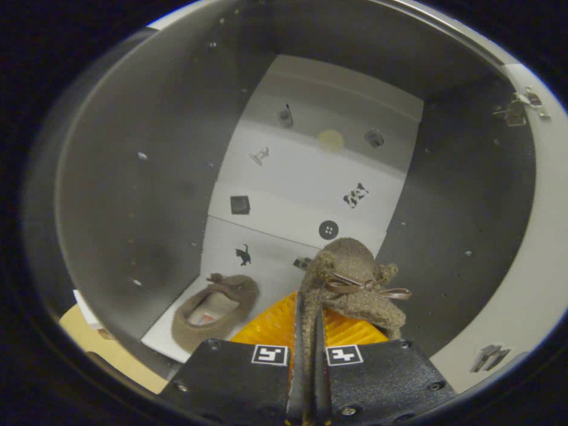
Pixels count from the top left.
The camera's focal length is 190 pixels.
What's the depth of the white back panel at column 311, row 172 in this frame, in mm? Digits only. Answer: 344
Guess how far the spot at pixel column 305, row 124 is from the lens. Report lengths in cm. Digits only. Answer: 33.0
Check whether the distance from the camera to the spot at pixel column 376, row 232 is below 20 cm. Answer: No.
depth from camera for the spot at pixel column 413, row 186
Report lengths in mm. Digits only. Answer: 294
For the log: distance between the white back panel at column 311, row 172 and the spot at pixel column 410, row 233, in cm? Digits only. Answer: 21.3
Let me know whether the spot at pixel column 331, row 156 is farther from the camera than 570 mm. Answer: No.
